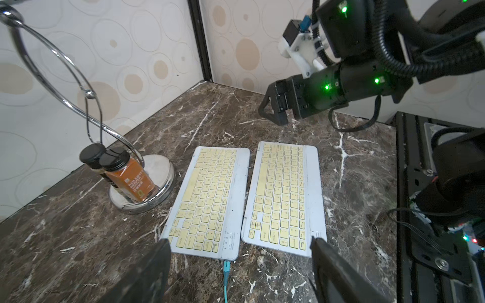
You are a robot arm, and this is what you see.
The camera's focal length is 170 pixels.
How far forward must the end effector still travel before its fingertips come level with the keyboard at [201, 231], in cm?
15.9
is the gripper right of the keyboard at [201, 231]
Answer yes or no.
Yes.
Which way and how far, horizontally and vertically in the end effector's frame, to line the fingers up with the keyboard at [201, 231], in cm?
left by 7.4, down by 18.4
